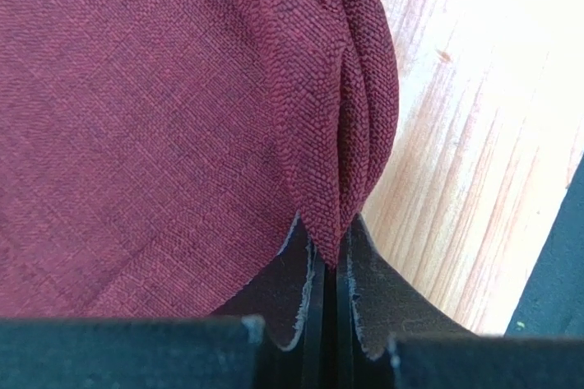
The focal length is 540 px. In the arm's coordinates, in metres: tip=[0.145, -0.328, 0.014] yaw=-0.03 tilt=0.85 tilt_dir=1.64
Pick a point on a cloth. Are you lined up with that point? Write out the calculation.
Cloth: pixel (48, 104)
Where the gripper would land if it went straight down: (333, 223)
Error right in the image ~ -0.084 m
Error up in the image ~ 0.034 m
Image right, in the arm's axes = (cos(yaw), sin(yaw)) = (cos(-0.03), sin(-0.03)) = (1.000, -0.030)
Image up, in the arm's axes = (-sin(yaw), cos(yaw)) = (0.030, 1.000)
Move = error right * image right + error up * image up = -0.084 * (1.000, -0.030) + 0.034 * (0.030, 1.000) = (-0.083, 0.037) m
New position = tip + move = (0.145, -0.328) + (-0.083, 0.037) = (0.062, -0.291) m
Length of the move = sqrt((-0.083)**2 + 0.037**2) = 0.091 m
Lined up (within 0.02 m)? 0.091 >= 0.02, so no
